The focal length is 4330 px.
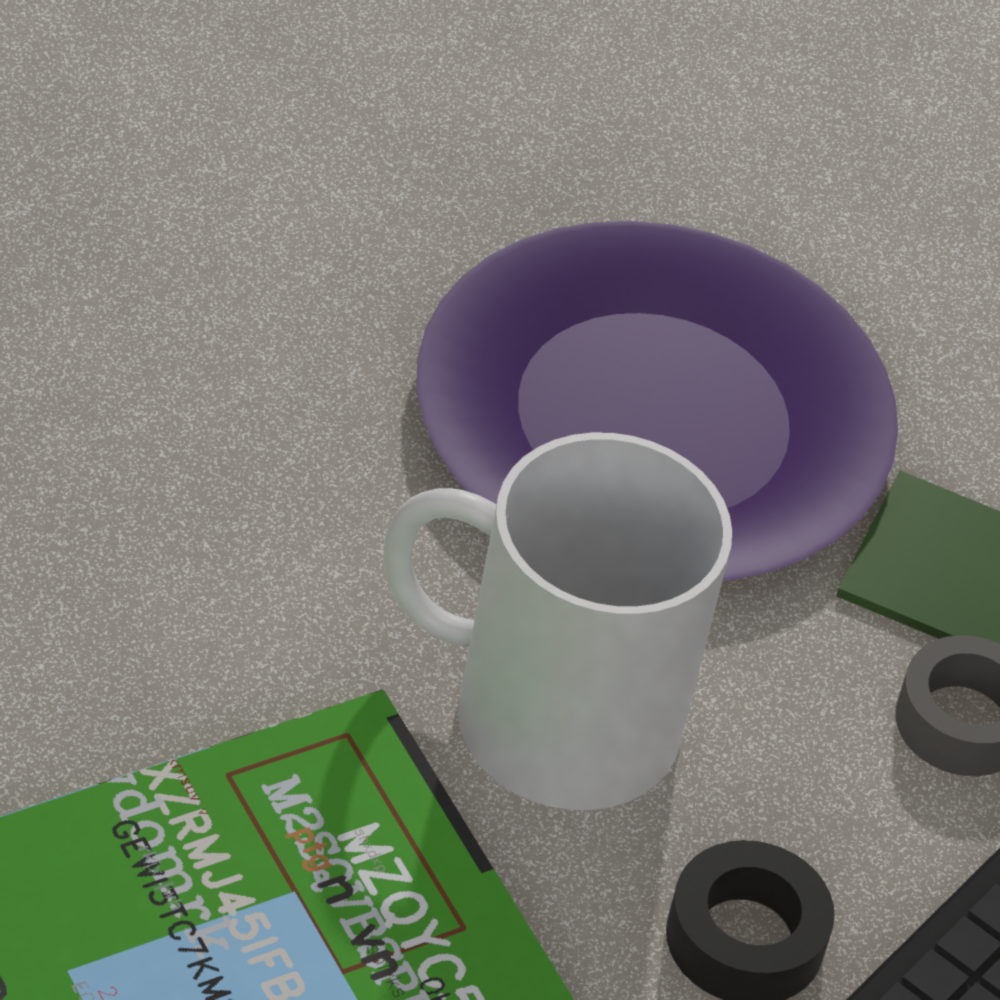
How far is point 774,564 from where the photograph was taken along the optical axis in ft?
5.084

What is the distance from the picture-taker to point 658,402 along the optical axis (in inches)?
63.32

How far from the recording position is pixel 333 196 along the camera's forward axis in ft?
5.457

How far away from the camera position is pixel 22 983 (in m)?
1.394

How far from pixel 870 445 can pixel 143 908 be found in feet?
1.132

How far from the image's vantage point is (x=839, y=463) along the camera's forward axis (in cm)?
159.0

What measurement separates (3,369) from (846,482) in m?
0.311

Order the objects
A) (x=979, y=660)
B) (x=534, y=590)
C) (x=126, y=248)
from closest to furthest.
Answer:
1. (x=534, y=590)
2. (x=979, y=660)
3. (x=126, y=248)

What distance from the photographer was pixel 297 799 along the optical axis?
1.456 metres

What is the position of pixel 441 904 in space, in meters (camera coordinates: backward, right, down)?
(-1.436, -0.019, 0.134)

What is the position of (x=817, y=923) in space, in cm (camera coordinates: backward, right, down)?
(-144.1, 10.6, 14.1)

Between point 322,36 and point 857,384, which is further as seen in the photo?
point 322,36

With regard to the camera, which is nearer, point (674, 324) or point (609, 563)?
point (609, 563)

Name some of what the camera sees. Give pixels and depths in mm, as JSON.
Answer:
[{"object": "mug", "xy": [561, 656], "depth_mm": 1425}]

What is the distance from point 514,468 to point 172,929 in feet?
0.622

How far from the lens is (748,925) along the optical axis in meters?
1.461

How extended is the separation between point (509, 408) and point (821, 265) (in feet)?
0.507

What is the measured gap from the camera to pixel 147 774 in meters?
1.455
